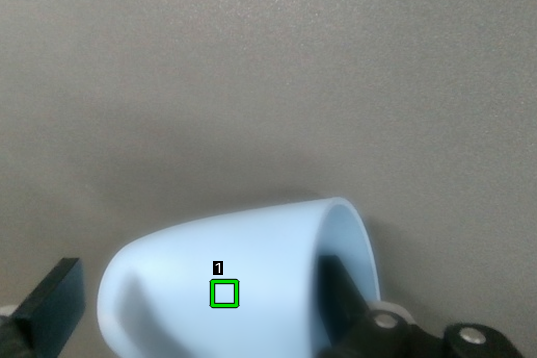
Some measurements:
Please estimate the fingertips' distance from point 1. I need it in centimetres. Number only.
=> 3.5
